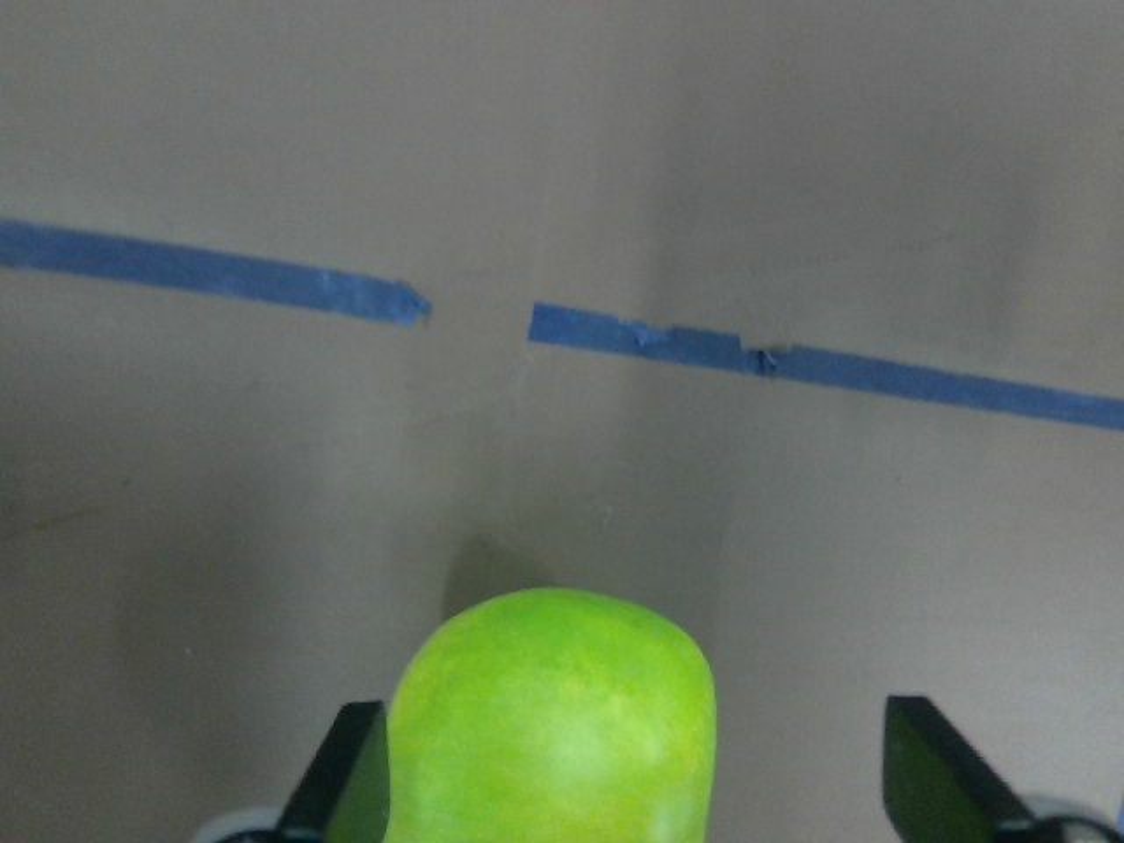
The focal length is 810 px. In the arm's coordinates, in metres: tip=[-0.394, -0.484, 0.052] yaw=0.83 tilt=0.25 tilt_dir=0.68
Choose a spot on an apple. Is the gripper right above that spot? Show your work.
Apple: at (552, 720)
Going straight down, the gripper lands at: (619, 700)
Gap right in the image ≈ -0.015 m
Gap up in the image ≈ -0.003 m
Image right, in the arm's axes = (cos(yaw), sin(yaw)) = (cos(0.83), sin(0.83)) = (0.675, 0.738)
Image up, in the arm's axes = (-sin(yaw), cos(yaw)) = (-0.738, 0.675)
Move = gap right × image right + gap up × image up = -0.015 × (0.675, 0.738) + (-0.003) × (-0.738, 0.675) = (-0.008, -0.013) m
Target = tip + move = (-0.394, -0.484) + (-0.008, -0.013) = (-0.402, -0.497) m
Distance to move = √((-0.008)² + (-0.013)²) = 0.015 m
Lined up (within 0.02 m)? 0.015 < 0.02, so yes
